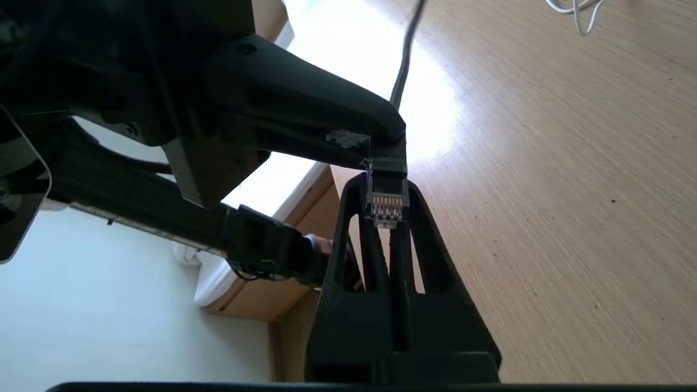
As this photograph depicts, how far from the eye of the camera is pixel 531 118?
0.330m

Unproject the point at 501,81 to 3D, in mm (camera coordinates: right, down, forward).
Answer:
(162, -123, 373)

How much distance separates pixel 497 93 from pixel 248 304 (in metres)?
1.655

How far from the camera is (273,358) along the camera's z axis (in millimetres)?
1776

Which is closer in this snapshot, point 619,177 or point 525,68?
point 619,177

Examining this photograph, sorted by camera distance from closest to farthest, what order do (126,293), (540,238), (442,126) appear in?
(540,238), (442,126), (126,293)

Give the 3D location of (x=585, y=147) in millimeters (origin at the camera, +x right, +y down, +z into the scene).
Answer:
(191, -40, 283)

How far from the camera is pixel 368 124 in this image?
124 millimetres

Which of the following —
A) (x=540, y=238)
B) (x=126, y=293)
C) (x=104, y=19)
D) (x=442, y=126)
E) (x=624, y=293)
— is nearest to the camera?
(x=104, y=19)

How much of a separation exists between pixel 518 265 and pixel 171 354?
1620 millimetres

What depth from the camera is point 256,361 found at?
67.46 inches

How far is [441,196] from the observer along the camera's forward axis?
390 millimetres

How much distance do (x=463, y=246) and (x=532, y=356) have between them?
4.38 inches

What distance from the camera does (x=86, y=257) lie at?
154.7cm

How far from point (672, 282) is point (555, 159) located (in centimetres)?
12.2

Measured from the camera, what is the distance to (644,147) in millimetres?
250

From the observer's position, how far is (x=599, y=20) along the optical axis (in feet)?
1.001

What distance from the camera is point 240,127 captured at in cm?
14.7

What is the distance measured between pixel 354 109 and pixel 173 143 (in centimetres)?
7.8

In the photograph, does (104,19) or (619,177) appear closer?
(104,19)

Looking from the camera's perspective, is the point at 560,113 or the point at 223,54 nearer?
the point at 223,54

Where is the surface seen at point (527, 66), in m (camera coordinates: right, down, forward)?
(0.179, -0.131, 0.352)

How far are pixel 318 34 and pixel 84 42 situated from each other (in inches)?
33.39
